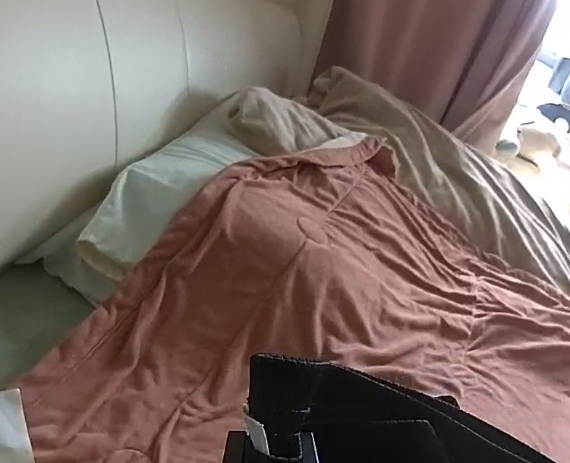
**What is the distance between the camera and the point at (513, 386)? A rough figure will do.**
0.64 meters

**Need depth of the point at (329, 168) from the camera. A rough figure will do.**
0.78 meters

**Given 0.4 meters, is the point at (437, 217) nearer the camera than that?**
No

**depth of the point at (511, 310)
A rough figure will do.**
0.80 meters

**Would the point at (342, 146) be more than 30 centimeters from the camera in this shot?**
Yes

